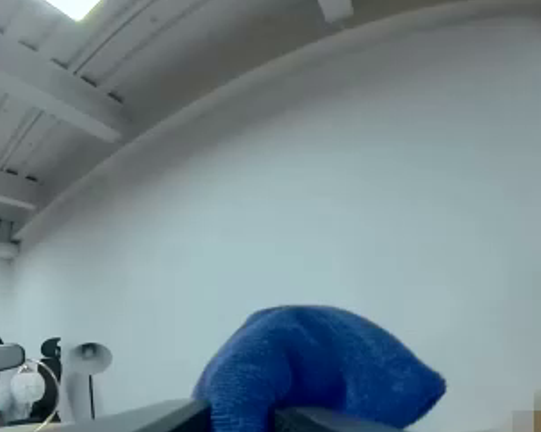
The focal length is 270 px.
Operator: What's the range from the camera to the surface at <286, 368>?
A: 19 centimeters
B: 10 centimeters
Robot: B: 10 centimeters
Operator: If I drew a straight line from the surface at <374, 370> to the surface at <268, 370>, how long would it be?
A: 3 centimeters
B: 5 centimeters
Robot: B: 5 centimeters
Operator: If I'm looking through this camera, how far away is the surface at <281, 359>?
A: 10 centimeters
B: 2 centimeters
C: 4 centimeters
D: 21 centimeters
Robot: A: 10 centimeters
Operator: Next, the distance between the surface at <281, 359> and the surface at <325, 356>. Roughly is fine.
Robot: 2 centimeters
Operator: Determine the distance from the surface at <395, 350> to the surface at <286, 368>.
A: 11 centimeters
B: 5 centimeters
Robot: B: 5 centimeters
